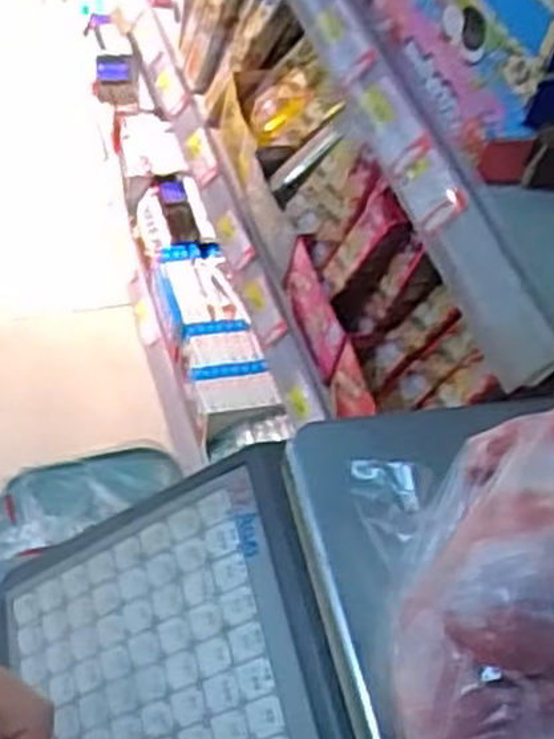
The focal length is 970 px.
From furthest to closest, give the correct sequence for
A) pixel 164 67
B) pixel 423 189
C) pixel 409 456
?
1. pixel 164 67
2. pixel 423 189
3. pixel 409 456

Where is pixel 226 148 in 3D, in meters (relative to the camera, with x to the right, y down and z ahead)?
(-0.067, -0.275, 1.264)

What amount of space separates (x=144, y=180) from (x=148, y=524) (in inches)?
51.32

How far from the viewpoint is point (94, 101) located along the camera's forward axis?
75.31 inches

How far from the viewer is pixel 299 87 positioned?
49.01 inches

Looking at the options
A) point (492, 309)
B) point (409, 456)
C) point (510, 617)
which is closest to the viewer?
point (510, 617)

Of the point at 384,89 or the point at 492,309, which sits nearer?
the point at 492,309

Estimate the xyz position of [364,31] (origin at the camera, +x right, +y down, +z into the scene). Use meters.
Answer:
(0.066, -0.266, 0.827)

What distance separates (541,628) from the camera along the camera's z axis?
1.117ft

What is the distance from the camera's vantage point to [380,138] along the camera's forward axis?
788 millimetres

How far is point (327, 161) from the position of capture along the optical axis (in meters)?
1.12

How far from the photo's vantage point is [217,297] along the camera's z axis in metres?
1.55

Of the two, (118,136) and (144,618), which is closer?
(144,618)

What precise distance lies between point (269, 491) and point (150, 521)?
0.215ft

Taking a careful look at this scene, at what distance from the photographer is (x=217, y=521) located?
43.8 cm

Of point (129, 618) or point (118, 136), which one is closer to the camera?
point (129, 618)

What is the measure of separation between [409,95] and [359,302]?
11.33 inches

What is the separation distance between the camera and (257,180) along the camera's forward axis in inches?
48.02

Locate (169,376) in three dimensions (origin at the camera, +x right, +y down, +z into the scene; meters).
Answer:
(-0.172, 0.013, 1.536)

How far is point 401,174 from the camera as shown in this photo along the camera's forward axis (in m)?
0.76

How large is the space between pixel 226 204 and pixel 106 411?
54.3 cm

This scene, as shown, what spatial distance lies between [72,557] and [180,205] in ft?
4.26

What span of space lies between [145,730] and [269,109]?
0.99m
